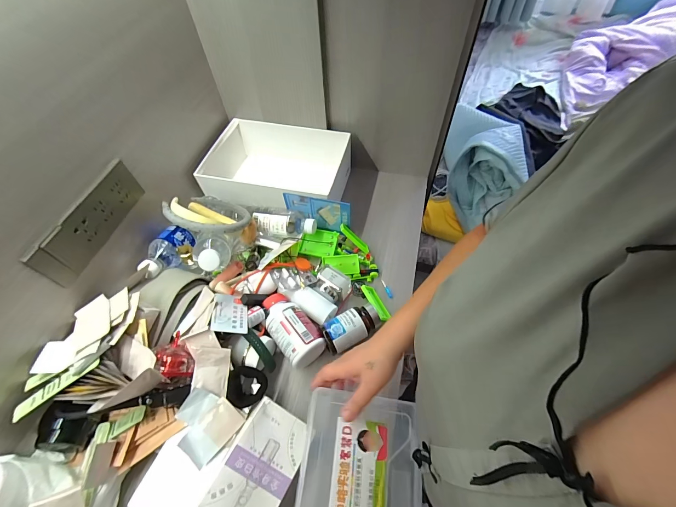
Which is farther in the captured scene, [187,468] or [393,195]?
[393,195]

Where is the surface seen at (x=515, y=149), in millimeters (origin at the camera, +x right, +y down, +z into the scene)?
(485, -283, 848)

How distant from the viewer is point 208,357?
0.467 m

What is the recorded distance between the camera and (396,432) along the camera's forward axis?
42.3 centimetres

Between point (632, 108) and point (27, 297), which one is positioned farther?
point (27, 297)

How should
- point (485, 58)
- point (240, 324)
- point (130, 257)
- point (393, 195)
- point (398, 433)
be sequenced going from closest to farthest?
point (398, 433), point (240, 324), point (130, 257), point (393, 195), point (485, 58)

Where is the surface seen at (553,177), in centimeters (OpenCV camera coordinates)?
(16.3, -5.8, 23.6)

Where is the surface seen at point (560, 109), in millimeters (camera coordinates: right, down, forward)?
(959, -619, 1340)

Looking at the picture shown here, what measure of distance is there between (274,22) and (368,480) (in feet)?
2.693

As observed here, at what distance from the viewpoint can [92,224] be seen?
1.529ft

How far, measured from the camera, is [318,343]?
49.9 cm

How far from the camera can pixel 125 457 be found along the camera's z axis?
435 millimetres

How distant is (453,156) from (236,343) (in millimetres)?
948

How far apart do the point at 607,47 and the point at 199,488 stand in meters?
2.154

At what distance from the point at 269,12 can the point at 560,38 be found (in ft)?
5.900

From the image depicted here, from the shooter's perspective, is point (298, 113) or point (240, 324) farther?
point (298, 113)

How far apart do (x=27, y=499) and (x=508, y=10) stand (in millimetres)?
2312

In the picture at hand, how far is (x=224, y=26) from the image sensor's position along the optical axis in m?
0.633

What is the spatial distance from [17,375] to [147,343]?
0.525ft

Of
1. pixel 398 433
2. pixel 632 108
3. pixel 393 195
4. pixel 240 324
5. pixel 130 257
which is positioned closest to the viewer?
pixel 632 108

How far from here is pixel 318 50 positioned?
70.3 centimetres

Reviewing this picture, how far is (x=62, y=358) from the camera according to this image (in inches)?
16.72

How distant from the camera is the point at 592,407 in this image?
0.536 feet
